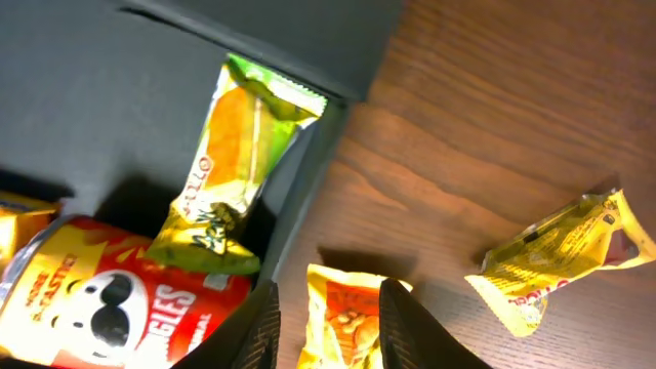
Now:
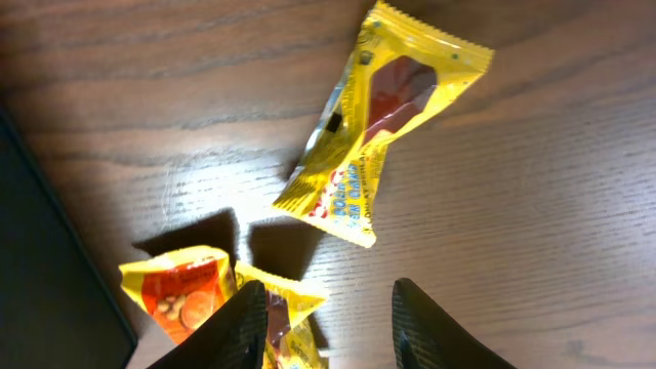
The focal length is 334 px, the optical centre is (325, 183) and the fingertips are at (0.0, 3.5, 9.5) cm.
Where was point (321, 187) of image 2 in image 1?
[539, 284]
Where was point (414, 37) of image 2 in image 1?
[629, 219]
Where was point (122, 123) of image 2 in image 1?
[402, 160]
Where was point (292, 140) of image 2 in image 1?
[496, 234]
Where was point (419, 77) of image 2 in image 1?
[631, 248]
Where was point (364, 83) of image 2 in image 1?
[606, 235]
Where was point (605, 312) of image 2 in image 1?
out of view
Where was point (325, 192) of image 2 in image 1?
[547, 289]
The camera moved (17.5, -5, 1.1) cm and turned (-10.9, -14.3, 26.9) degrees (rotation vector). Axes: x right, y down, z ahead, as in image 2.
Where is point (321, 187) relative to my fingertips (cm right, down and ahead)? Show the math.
In image 1: (539, 284)
Lens distortion: small
Corrected for the turn = (539, 284) rotated by (10.9, 14.3, -26.9) degrees = (691, 83)
Disparity in x = 691 − 321 = 370 px
Pixels from centre = 691 − 325 = 366 px
Depth = (focal length × move right − pixels from centre × move ahead) ÷ disparity = (334 × 17.5 − 366 × 1.1) ÷ 370 = (5845 − 402.6) ÷ 370 = 5442.4 ÷ 370 = 14.7 cm
Right of the camera = (x − centre x) × depth ÷ focal length = (321 − 325) × 14.7 ÷ 334 = -0.2 cm
Down from the camera = (y − centre y) × depth ÷ focal length = (187 − 183) × 14.7 ÷ 334 = 0.2 cm
From the fingertips = (right, down, depth) − fingertips = (-0.2, 0.2, 14.7) − (0.0, 3.5, 9.5) = (-0.2, -3.3, 5.2) cm
Between the fingers? no
